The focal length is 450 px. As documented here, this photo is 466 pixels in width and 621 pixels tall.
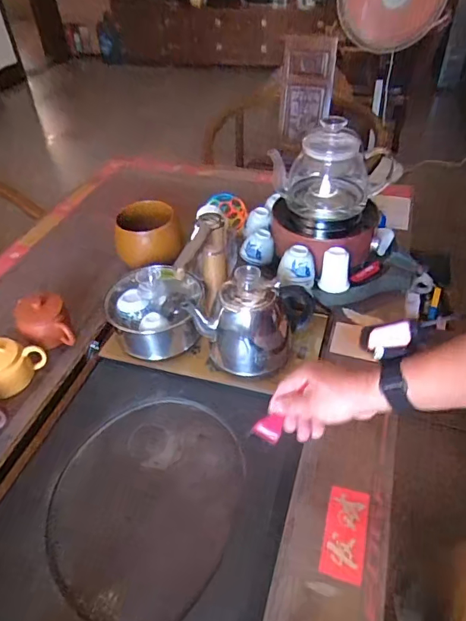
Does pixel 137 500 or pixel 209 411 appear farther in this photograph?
pixel 209 411

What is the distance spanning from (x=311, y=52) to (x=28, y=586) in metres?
1.927

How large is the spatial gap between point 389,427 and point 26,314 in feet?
1.932

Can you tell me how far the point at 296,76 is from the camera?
1.886 metres

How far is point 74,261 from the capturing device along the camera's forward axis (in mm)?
1025

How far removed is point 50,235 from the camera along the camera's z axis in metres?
0.997

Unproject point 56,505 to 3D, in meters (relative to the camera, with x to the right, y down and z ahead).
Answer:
(-0.239, 0.265, 0.616)

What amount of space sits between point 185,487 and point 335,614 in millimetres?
250

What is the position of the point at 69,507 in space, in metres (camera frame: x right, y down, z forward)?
(-0.222, 0.269, 0.617)

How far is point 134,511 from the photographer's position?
0.620 m

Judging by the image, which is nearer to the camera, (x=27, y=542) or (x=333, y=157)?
(x=27, y=542)

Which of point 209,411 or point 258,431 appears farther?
point 209,411

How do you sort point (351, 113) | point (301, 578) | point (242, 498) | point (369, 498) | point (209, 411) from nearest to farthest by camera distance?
point (301, 578), point (369, 498), point (242, 498), point (209, 411), point (351, 113)

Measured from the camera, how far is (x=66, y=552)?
1.888ft

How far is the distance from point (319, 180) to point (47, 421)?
0.623 metres

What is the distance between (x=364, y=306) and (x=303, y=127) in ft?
4.745

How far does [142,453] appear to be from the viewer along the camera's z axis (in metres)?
0.678

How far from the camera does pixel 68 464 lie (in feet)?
2.176

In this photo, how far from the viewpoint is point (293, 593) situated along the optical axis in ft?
1.625

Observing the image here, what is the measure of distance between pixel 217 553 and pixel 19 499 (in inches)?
10.81

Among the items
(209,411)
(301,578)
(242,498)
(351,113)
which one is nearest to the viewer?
(301,578)

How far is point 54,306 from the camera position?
0.789 meters

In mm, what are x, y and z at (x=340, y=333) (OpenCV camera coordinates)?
(188, 41, 792)
